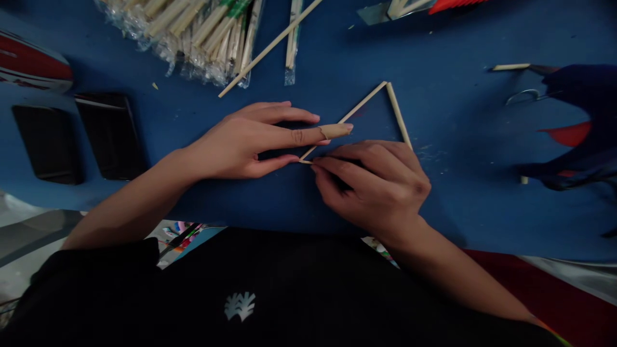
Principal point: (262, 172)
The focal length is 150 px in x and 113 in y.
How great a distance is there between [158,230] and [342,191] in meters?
1.905

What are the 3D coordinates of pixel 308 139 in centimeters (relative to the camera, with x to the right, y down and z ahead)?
(4.0, -3.9, 13.6)

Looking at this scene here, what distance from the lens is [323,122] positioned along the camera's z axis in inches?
7.07

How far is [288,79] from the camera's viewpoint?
0.559 feet

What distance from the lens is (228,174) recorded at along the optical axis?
165 mm

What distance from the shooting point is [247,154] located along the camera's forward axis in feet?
0.464

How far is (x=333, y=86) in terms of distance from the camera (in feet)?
0.557

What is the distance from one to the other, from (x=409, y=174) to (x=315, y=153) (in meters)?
0.092

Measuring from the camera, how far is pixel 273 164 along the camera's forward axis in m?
0.177

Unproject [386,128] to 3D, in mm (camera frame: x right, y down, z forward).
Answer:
(141, -69, 179)

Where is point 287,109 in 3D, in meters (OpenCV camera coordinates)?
(0.023, -0.085, 0.156)

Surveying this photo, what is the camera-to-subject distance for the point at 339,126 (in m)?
0.130

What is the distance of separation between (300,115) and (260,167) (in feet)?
0.274

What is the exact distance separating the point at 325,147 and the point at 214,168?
0.134 m

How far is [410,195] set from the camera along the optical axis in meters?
0.126

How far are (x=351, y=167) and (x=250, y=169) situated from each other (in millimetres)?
99

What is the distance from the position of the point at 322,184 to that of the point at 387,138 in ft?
0.341

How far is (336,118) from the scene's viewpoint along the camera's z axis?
6.98 inches
